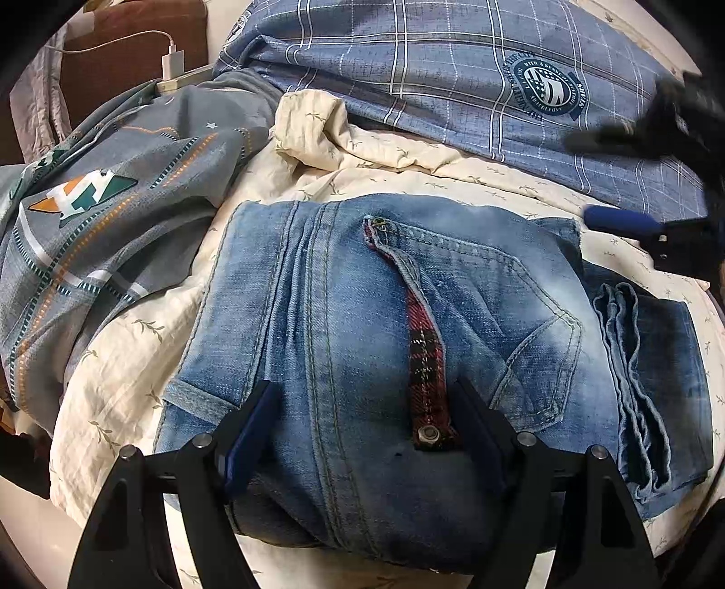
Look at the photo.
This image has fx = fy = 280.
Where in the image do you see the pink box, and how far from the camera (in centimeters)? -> I can't find the pink box in this picture.
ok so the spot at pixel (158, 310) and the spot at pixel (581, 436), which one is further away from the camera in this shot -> the spot at pixel (158, 310)
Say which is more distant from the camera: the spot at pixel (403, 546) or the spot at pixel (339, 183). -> the spot at pixel (339, 183)
